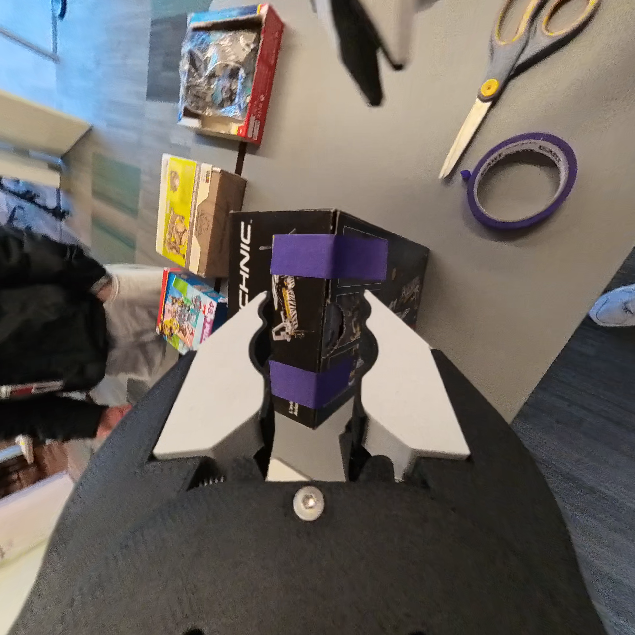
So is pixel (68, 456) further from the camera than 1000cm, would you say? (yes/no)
no
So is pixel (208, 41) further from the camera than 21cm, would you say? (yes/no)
yes
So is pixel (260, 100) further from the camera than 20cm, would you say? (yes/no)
yes
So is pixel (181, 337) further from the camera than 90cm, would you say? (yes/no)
no
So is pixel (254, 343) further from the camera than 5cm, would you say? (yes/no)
yes
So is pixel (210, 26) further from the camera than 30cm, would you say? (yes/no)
yes
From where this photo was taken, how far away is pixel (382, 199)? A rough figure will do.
39cm
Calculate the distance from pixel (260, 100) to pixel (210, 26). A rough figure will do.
17cm
